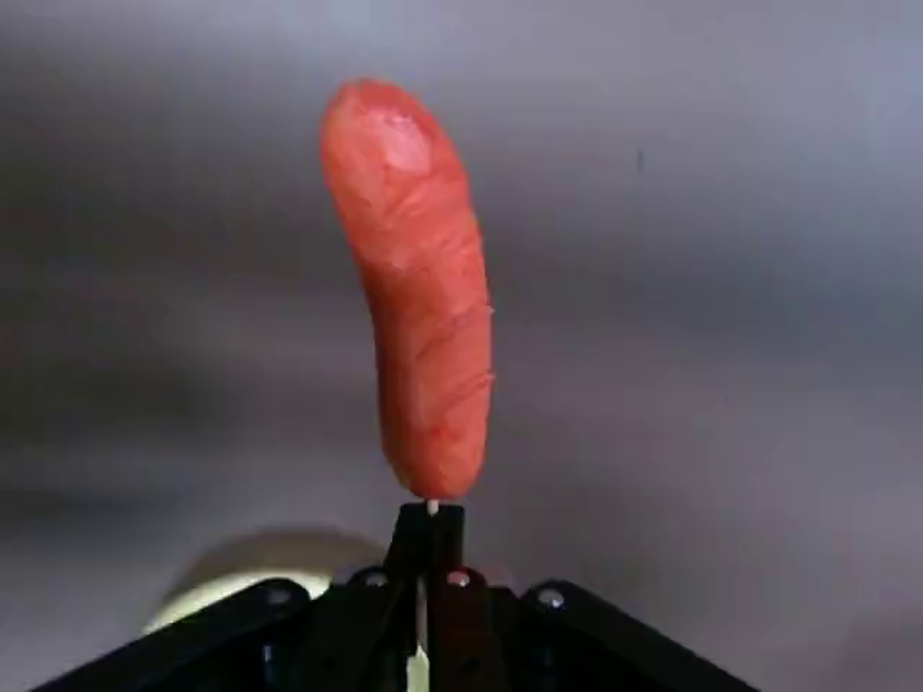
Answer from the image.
> how big is the curved red-orange sausage @ <418, 289> lengthwise
Answer in cm. A rough figure will do.
approximately 9 cm
> narrower than 5.3 cm, the curved red-orange sausage @ <418, 289>?
yes
